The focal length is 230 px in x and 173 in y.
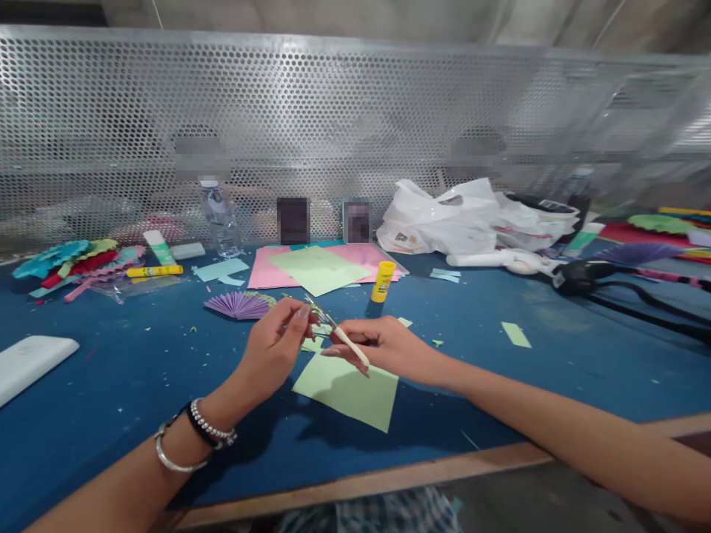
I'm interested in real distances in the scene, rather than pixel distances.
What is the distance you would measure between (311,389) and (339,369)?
46mm

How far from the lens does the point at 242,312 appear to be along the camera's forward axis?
1.130 feet

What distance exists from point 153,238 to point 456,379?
574 mm

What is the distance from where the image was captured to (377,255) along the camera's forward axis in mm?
598

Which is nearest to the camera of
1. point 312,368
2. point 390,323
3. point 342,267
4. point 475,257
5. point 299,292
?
point 390,323

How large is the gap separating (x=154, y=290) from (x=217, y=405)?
0.357 meters

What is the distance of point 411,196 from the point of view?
515 mm

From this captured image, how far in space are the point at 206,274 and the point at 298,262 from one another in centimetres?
20.4

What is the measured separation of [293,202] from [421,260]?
1.222 ft

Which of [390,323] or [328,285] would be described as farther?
[328,285]

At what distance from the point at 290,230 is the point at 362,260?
232 millimetres

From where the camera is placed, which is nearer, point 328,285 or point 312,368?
point 312,368

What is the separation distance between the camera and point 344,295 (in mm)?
434

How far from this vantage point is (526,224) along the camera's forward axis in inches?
24.41

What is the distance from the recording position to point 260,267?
0.494 metres

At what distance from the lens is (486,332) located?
1.283 feet

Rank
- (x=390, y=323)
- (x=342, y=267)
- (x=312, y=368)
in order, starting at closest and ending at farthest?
(x=390, y=323), (x=312, y=368), (x=342, y=267)

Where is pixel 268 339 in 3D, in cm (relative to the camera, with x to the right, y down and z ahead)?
(-7.8, 8.8, 19.9)

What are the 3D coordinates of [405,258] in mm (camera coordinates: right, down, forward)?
(116, -25, 604)

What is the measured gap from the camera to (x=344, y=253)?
589 mm

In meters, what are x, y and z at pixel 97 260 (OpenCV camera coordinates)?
(-0.549, -0.016, 0.400)

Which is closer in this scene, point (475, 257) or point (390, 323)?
point (390, 323)

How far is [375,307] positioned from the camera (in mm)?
415
